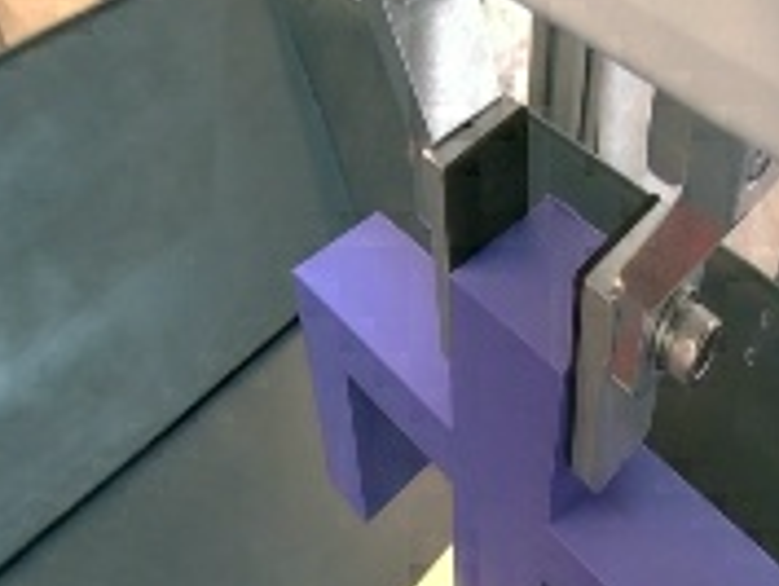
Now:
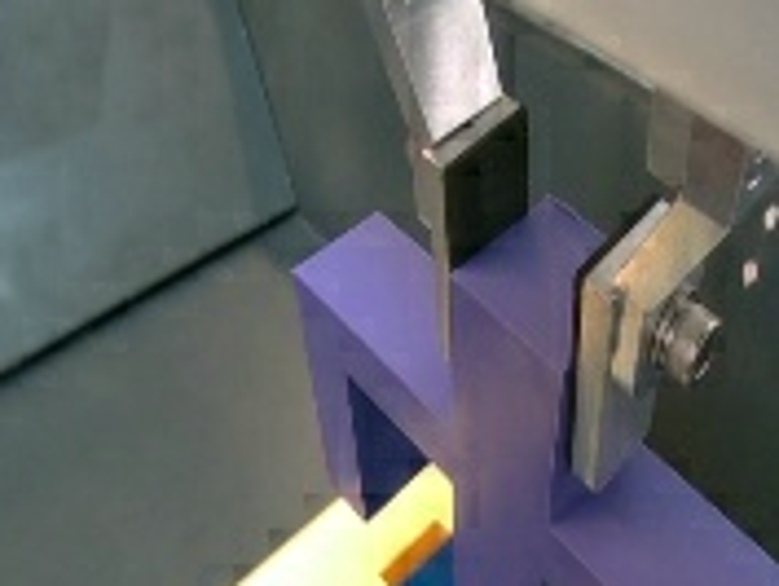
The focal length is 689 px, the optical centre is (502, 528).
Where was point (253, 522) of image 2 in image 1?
[373, 548]
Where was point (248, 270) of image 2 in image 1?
hidden
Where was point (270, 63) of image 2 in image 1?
[344, 141]
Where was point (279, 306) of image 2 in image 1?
hidden
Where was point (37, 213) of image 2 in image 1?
[173, 300]
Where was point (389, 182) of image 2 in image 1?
hidden
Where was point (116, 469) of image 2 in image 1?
[261, 511]
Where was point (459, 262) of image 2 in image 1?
on the gripper
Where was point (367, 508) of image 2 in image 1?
on the gripper
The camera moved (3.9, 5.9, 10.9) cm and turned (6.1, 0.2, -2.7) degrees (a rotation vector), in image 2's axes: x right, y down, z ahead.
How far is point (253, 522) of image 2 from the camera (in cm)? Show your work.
Same point in image 1: (373, 548)
Lens distortion: small
Without the rotation = (373, 548) rotated by (-6.1, -0.2, 2.7) degrees = (367, 616)
Shift in x = 367 - 253 = 114 px
Pixels from centre = 367 - 502 = -135 px
Depth = (focal length * move right - pixels from centre * move ahead) / shift = (689 * 3.9 - (-135) * 10.9) / 114 = (2687.1 - (-1471.5)) / 114 = 4158.6 / 114 = 36.5 cm
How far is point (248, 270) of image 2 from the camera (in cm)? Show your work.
Same point in image 1: hidden, so can't triangulate
Depth by eye ≈ 46.6 cm
